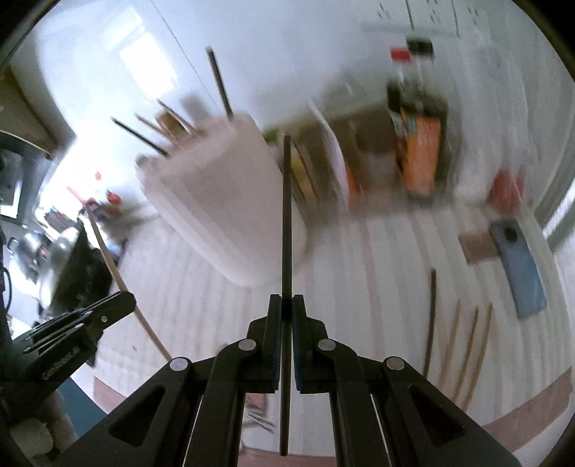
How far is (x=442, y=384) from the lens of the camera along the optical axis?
19.4cm

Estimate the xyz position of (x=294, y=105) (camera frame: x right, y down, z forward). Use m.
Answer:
(0.017, -0.252, 0.349)

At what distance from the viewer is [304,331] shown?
89 mm

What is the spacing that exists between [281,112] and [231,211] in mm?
243

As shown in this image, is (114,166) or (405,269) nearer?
(405,269)

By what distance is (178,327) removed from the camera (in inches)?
14.76

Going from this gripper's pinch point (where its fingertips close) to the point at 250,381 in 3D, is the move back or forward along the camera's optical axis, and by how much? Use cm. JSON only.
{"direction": "back", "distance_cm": 6.4}

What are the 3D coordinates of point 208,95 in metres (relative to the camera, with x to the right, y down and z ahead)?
(-0.145, -0.280, 0.332)

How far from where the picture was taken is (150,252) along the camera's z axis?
52.5 centimetres

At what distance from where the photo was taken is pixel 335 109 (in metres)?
0.306

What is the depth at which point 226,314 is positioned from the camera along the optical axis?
35.7cm

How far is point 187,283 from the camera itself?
42.2 centimetres

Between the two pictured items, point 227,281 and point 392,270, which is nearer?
point 392,270

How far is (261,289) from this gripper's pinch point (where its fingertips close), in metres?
0.238

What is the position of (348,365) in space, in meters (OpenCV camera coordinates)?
(0.022, 0.042, 0.066)

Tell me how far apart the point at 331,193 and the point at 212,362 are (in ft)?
1.129

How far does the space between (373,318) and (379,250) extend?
107 mm

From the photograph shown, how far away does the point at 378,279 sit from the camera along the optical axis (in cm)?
30.4

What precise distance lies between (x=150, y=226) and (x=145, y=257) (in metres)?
0.116

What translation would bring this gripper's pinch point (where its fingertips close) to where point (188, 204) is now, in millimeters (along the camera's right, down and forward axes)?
(-108, -79, 95)

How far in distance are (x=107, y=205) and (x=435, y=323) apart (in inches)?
37.13

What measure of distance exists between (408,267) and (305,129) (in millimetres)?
266

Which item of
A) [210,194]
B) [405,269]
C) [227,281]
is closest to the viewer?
[210,194]

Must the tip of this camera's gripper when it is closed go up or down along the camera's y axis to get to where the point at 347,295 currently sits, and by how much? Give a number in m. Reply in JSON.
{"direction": "down", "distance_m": 0.039}

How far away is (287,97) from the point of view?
33.9cm

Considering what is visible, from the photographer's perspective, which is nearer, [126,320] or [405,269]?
[405,269]

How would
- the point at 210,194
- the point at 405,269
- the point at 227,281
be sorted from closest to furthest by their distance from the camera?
the point at 210,194
the point at 405,269
the point at 227,281
